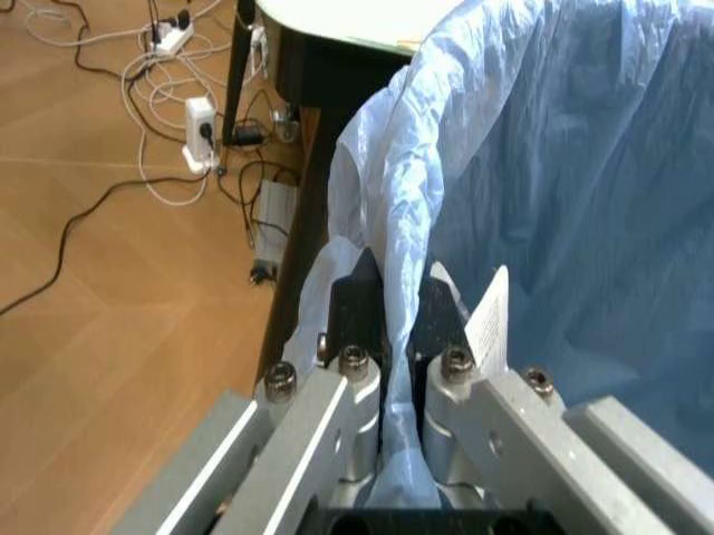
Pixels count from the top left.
How far is the point at (x=61, y=78) from where the picture was taken?
(A) 380.2 centimetres
(B) 207.8 centimetres
(C) 113.6 centimetres
C
I need to know: is the point at (x=79, y=484) nearer the camera than the point at (x=36, y=319) is?
(A) Yes
(B) No
A
How far is the point at (x=132, y=122) from where the picture was taken?
(A) 241.9 centimetres
(B) 114.1 centimetres
B
From this vantage point, how far off is the point at (x=248, y=78)?
(A) 98.7 centimetres
(B) 139.5 centimetres
B
Let me know the depth of the point at (x=100, y=122).
(A) 110.2 centimetres
(B) 257.7 centimetres
(C) 168.5 centimetres
A
What distance separates the point at (x=79, y=484) from the point at (x=100, y=122)?
(A) 129.7 centimetres
(B) 82.2 centimetres
B
Please tell me the depth of the point at (x=111, y=132) as seen from the camera.
(A) 52.8 centimetres
(B) 109.5 centimetres
B
